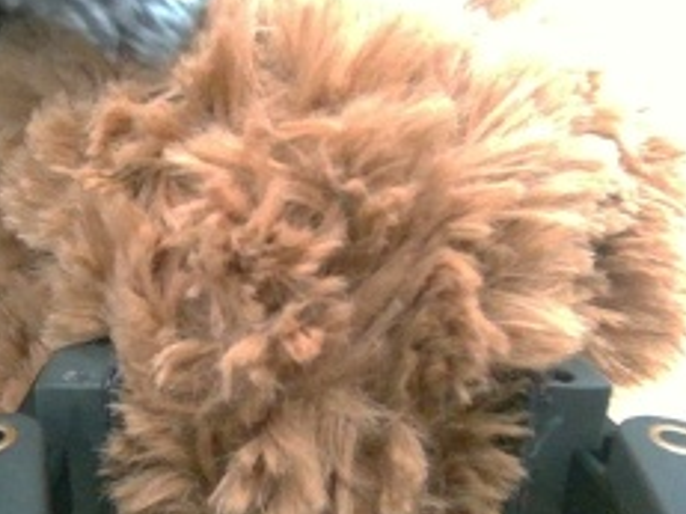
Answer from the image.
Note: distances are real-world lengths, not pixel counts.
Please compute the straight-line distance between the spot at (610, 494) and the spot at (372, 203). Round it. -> 4 cm or so.
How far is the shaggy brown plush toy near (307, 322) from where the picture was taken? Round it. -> It's about 7 cm away.
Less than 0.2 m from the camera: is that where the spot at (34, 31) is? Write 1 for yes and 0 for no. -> 1
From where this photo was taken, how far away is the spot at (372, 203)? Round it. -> Close to 7 cm.
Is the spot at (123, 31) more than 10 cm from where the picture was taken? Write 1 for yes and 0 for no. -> 0
